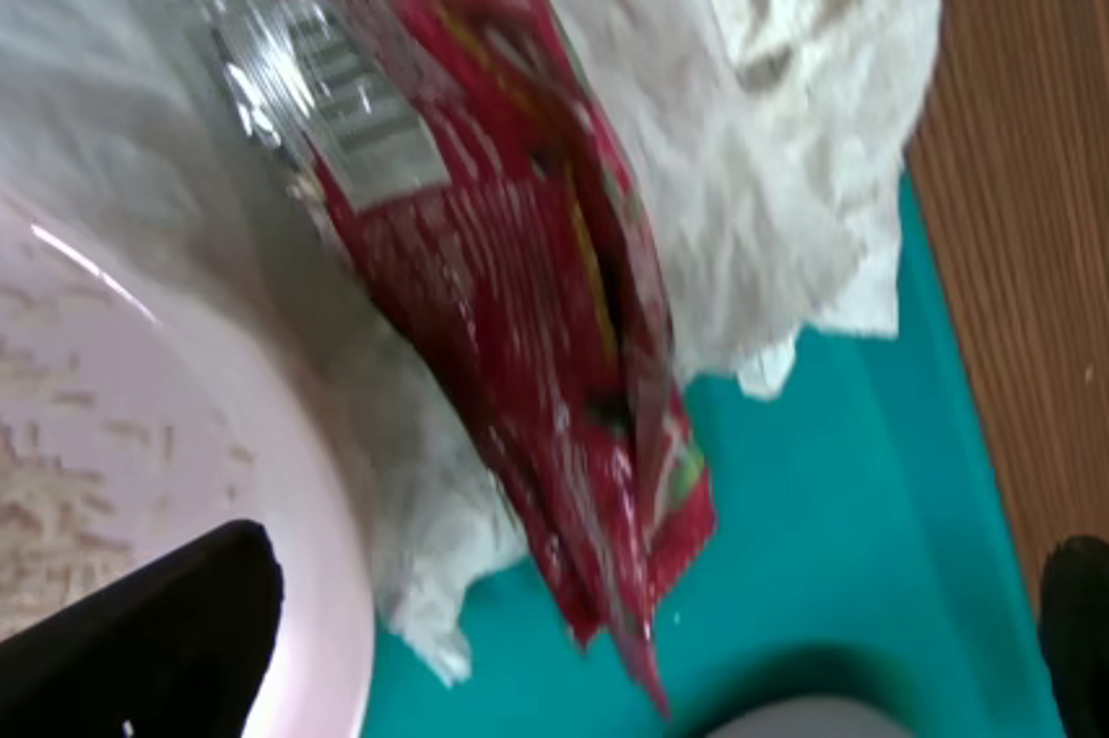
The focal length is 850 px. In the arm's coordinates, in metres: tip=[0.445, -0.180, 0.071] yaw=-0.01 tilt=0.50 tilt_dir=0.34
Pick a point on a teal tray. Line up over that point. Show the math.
Teal tray: at (850, 596)
Going straight down, the gripper lands at: (529, 410)
Gap right in the image ≈ 0.091 m
Gap up in the image ≈ -0.083 m
Image right, in the arm's axes = (cos(yaw), sin(yaw)) = (cos(-0.01), sin(-0.01)) = (1.000, -0.010)
Image up, in the arm's axes = (-sin(yaw), cos(yaw)) = (0.010, 1.000)
Move = gap right · image right + gap up · image up = 0.091 · (1.000, -0.010) + (-0.083) · (0.010, 1.000) = (0.090, -0.084) m
Target = tip + move = (0.445, -0.180) + (0.090, -0.084) = (0.535, -0.264) m
Length of the move = √(0.090² + (-0.084)²) = 0.123 m
Already lined up (within 0.02 m)? 0.123 ≥ 0.02, so no
